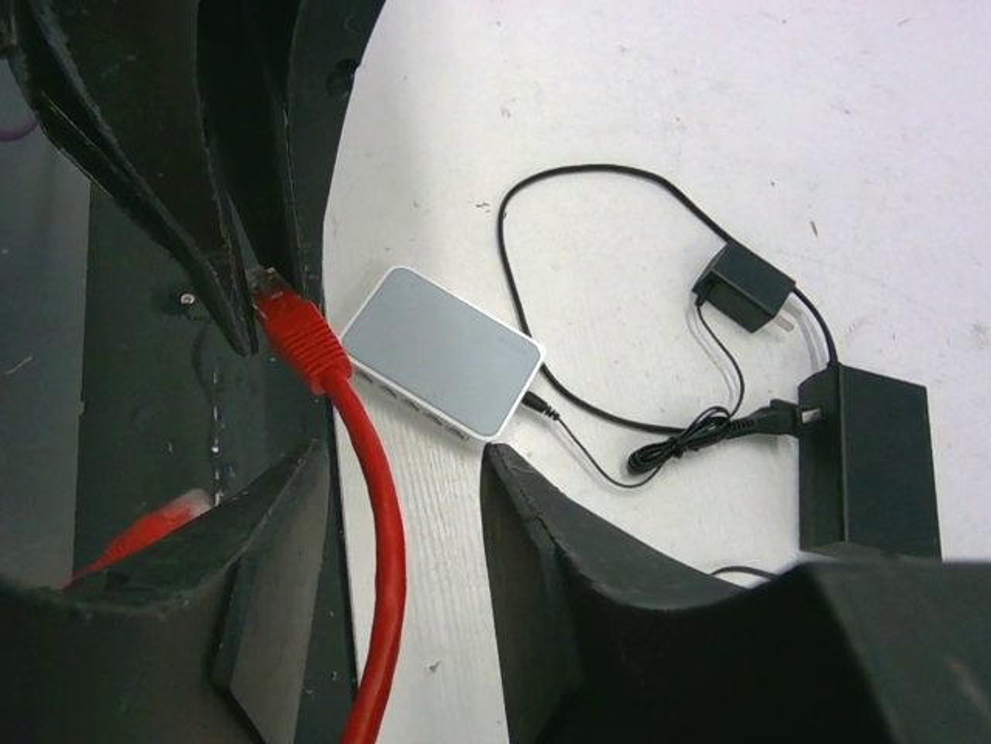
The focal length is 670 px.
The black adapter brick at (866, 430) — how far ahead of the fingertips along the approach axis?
13.2 cm
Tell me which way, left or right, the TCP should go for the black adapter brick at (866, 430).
right
